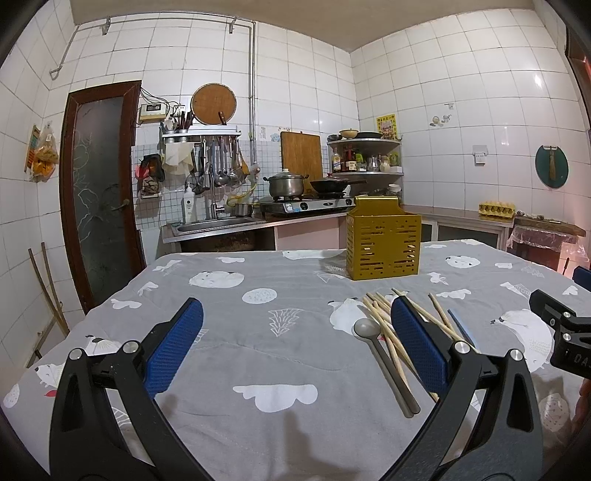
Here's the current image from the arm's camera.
Can you tell how far the pot at (286,185) is from the camera? In metres, please.
=> About 1.53 m.
Which sits closer to the camera, the grey patterned tablecloth at (259,333) or pixel (434,170), in this frame?
=> The grey patterned tablecloth at (259,333).
Check: the grey metal spoon at (384,366) nearer than 0.44 m to camera?
=> Yes.
Checking: how far is the yellow slotted utensil holder at (383,244) from pixel (369,167)? In metres, please.
=> About 1.85 m.
farther from camera: pixel (214,152) or the yellow slotted utensil holder at (383,244)?
=> Pixel (214,152).
What is the depth value of pixel (277,410)? In metres, please.
=> About 0.16 m.
Compared with pixel (335,421), is pixel (441,142) closer to the camera?
=> No.
